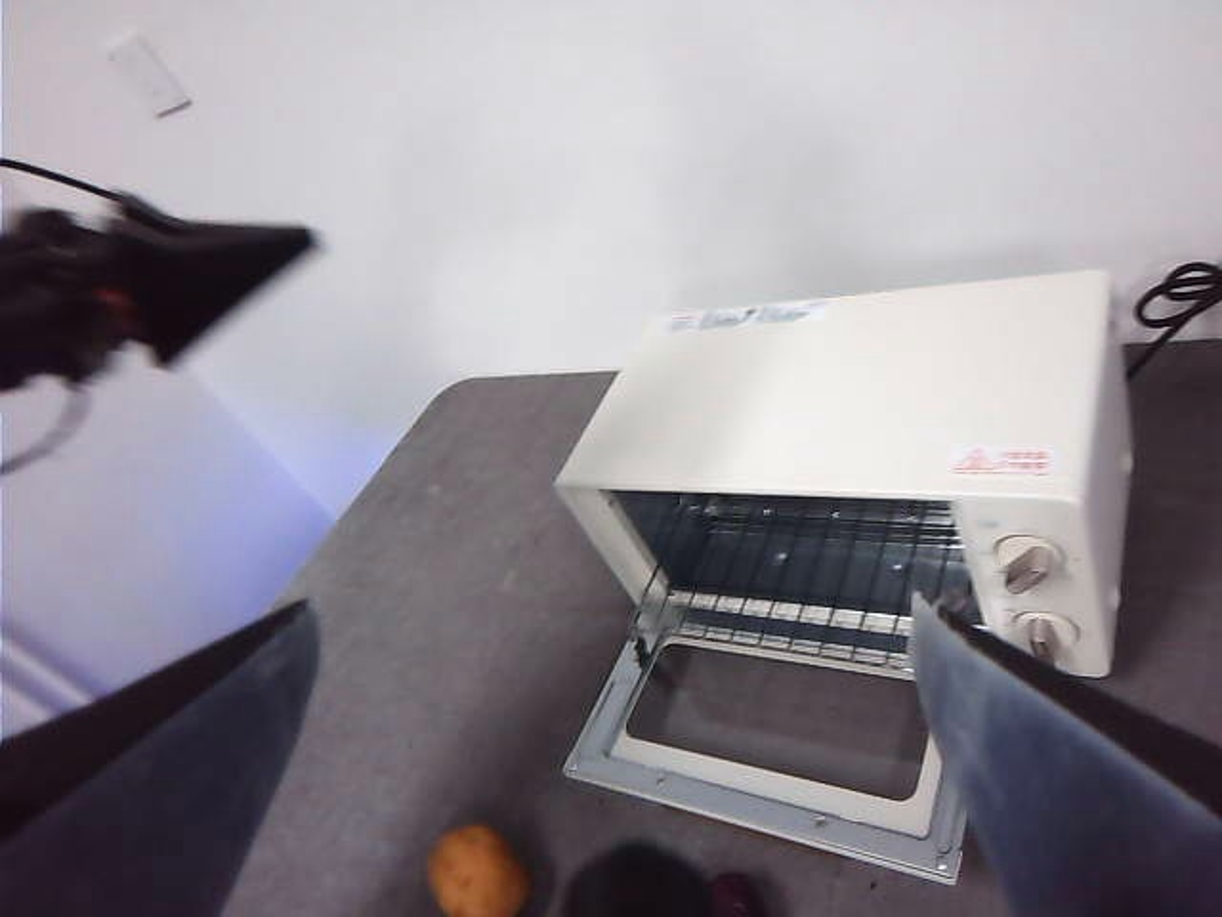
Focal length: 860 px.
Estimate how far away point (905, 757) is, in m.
0.607
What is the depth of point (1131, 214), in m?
0.706
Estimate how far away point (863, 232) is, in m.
0.818
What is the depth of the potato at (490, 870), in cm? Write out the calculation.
Actual size ~ 7.2 cm
Endpoints: (428, 870), (526, 870)
Size in pixels = 526 - 428 = 98 px
Depth = focal length * actual size / size in pixels = 860 * 7.2 / 98 = 63.2 cm
